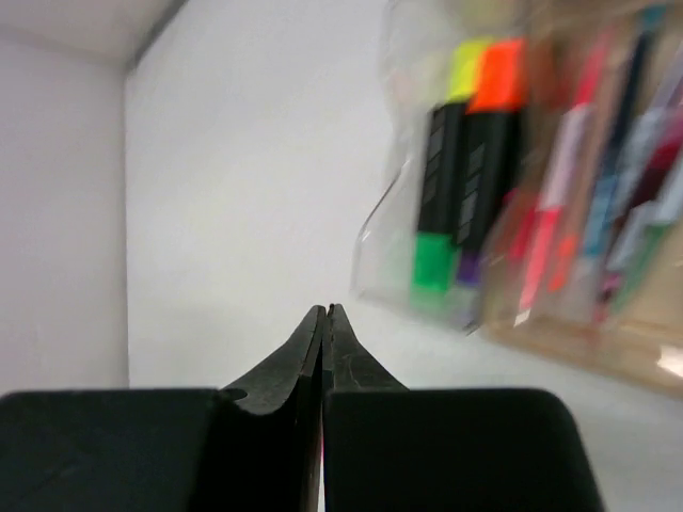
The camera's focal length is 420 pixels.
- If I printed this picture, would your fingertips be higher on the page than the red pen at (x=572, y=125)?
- No.
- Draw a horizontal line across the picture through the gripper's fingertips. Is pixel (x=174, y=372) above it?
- No.
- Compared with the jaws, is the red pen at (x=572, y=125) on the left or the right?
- Right.
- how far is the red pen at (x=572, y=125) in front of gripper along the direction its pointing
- 8.4 cm.
